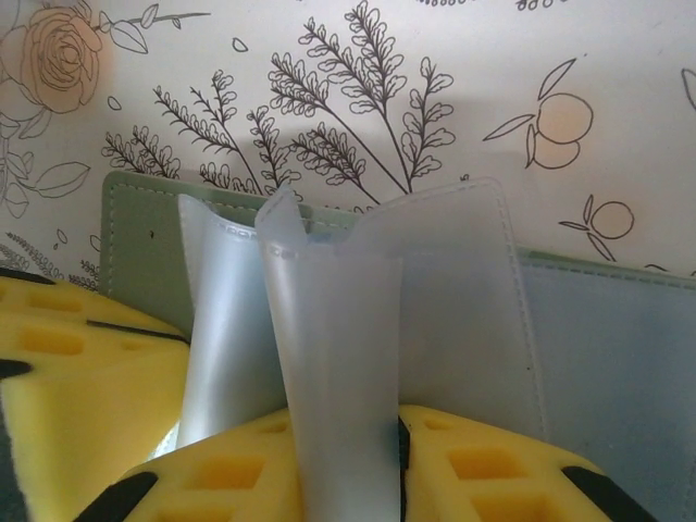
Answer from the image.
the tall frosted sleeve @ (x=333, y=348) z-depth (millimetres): 78
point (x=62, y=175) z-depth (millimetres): 114
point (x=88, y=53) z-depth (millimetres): 105
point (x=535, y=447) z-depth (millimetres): 68
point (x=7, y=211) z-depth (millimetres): 122
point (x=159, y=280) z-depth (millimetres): 106
